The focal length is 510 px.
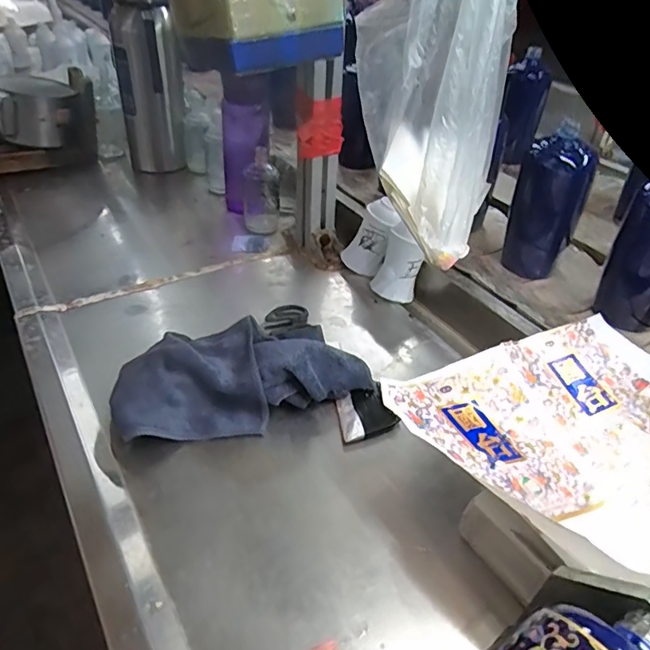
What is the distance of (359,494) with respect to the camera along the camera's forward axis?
1.428 feet

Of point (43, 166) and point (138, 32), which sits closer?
point (138, 32)

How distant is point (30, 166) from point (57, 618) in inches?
32.13

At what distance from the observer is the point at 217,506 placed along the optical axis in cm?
40.5

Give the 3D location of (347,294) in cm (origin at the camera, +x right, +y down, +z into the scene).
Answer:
(3.1, -4.1, 68.1)

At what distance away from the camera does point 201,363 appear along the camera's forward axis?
0.464 m

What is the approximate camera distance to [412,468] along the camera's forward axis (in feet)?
1.489

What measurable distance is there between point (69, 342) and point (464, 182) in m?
0.450

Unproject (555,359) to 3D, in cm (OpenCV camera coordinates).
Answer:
(22.6, 3.4, 49.4)

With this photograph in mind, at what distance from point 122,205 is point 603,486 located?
0.800 meters

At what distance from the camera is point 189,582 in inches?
14.17

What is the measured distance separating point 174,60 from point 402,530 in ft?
2.615

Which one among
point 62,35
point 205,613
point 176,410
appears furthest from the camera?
point 62,35

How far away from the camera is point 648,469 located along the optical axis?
1.366 feet

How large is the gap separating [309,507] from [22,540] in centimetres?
87.5

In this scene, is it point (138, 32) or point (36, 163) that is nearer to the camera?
point (138, 32)

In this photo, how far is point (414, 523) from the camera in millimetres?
417

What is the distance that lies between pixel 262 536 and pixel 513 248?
0.491 meters

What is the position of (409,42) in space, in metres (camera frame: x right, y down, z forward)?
(0.063, -0.210, 0.376)

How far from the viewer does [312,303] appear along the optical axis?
0.736 metres

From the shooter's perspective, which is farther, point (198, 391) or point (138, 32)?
point (138, 32)

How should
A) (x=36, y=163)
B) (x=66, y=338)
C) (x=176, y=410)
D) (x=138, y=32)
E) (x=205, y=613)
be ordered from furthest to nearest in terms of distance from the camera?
1. (x=36, y=163)
2. (x=138, y=32)
3. (x=66, y=338)
4. (x=176, y=410)
5. (x=205, y=613)

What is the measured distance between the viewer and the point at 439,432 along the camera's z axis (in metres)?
0.384
